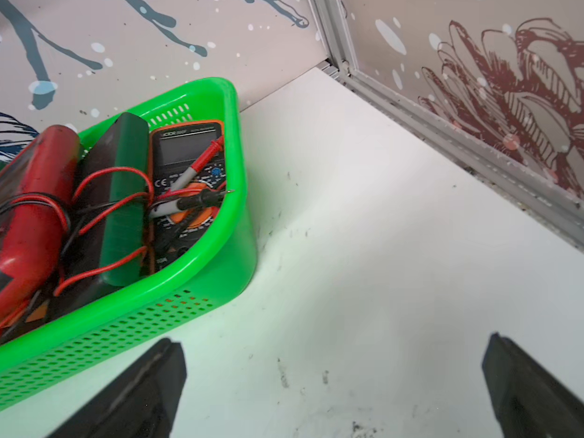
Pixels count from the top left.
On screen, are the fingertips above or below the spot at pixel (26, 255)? Below
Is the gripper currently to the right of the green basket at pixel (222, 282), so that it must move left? Yes
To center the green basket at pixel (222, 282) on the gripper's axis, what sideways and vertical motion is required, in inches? 3.5 inches left and 3.8 inches down
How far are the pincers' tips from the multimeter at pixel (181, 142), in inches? 11.4 inches
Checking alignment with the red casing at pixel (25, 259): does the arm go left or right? Left
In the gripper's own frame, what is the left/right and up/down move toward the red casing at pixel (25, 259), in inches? 7.9 inches left and 2.0 inches down
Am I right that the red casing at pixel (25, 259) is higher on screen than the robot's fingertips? Yes
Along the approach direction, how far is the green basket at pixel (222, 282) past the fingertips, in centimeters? 12.4 centimeters
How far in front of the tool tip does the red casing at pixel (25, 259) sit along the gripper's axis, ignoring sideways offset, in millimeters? 96 millimeters
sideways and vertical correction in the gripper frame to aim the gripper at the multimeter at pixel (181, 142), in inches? 6.2 inches left and 1.2 inches down
